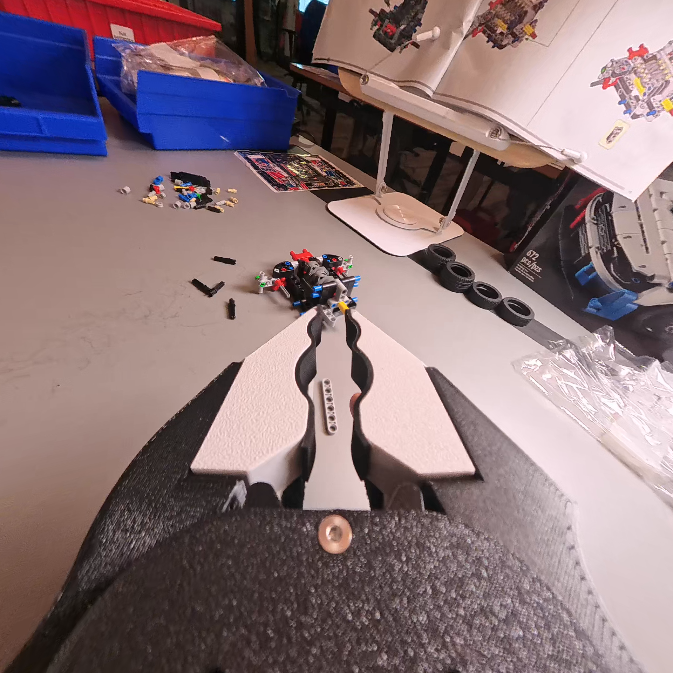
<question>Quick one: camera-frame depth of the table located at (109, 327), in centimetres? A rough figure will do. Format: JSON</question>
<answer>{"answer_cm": 23}</answer>
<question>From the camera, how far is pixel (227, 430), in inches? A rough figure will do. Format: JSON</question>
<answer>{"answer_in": 3}</answer>
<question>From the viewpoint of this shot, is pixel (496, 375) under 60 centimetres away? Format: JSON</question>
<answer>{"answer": true}</answer>
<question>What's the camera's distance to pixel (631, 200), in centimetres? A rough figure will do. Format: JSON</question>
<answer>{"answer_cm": 29}</answer>
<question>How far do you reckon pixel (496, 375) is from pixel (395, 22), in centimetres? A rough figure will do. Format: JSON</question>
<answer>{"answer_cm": 45}</answer>
